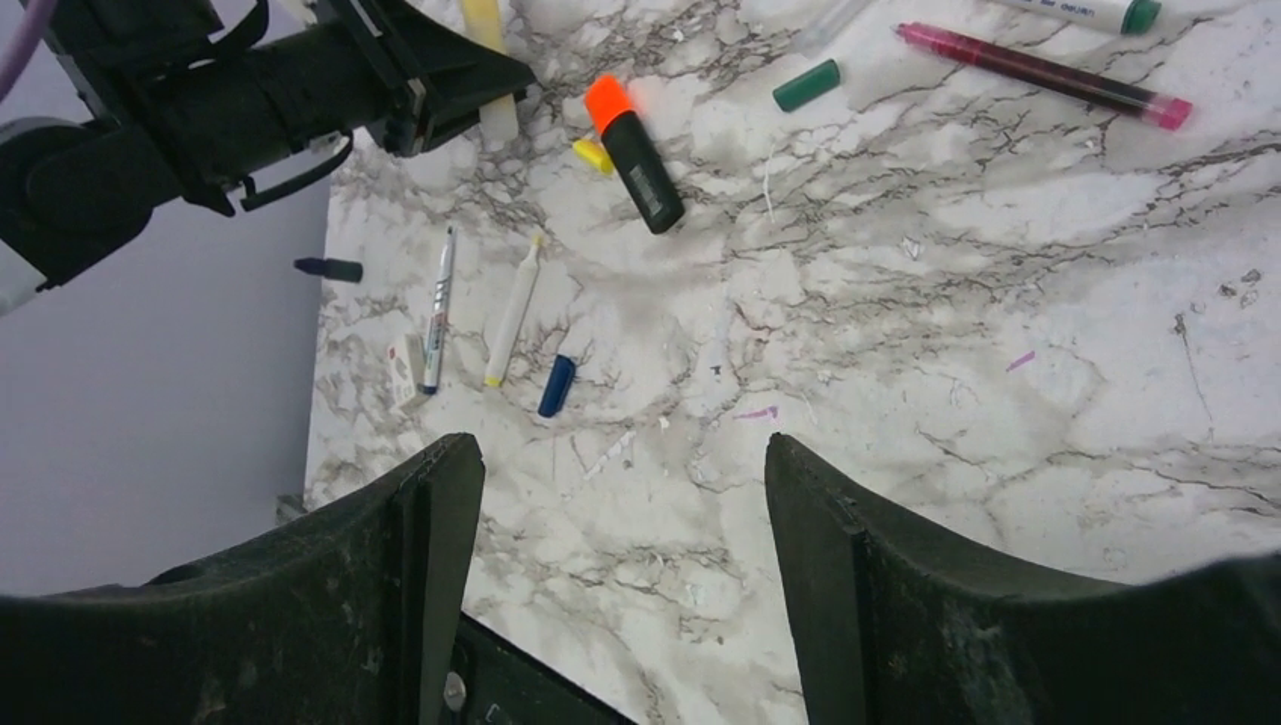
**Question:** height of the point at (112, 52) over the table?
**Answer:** Around 23 centimetres

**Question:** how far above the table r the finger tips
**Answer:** Around 18 centimetres

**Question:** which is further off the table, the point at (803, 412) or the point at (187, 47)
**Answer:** The point at (187, 47)

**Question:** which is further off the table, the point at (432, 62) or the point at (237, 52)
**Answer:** The point at (237, 52)

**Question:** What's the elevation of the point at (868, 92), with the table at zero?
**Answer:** Around 0 centimetres

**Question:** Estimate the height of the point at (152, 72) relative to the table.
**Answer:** Around 21 centimetres

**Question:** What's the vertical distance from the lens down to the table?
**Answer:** Around 29 centimetres

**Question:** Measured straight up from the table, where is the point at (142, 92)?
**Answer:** Around 22 centimetres

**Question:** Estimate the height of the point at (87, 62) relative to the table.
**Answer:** Around 24 centimetres

